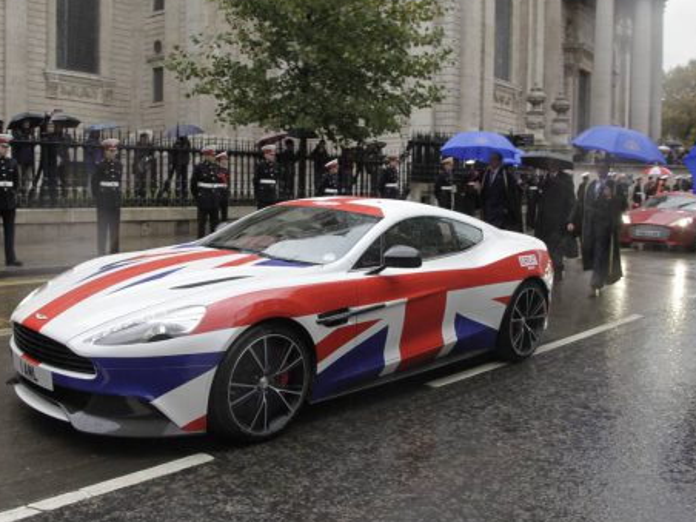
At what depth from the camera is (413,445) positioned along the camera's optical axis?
474cm

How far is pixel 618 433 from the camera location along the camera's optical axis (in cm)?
518

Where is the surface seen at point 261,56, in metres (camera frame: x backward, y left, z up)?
(-17.58, 1.87, 4.39)

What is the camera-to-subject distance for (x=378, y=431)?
16.3 ft

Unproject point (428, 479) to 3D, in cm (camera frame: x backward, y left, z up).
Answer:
(-422, -41, -110)

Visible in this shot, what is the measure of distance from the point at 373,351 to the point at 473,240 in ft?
5.68

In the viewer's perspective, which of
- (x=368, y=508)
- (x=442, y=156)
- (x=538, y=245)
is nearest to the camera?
(x=368, y=508)

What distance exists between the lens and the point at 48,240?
1558 cm

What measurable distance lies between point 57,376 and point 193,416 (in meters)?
0.76

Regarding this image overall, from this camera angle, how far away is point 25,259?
1278 cm

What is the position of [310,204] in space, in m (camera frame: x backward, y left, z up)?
(-6.40, 0.29, 0.44)

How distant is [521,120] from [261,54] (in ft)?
96.1

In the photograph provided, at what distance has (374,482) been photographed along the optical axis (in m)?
4.15

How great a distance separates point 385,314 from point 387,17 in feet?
40.8

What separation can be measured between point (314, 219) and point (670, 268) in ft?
36.9

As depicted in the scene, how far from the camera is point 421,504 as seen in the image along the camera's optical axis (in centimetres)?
390

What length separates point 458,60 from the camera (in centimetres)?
3823

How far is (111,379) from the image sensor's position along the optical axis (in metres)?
4.18

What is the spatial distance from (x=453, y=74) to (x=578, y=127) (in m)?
18.9

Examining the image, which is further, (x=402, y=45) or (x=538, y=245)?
(x=402, y=45)

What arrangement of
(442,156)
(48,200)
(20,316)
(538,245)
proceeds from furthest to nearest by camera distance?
(442,156) → (48,200) → (538,245) → (20,316)

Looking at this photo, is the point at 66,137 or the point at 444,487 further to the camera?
the point at 66,137

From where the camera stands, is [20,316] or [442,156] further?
[442,156]
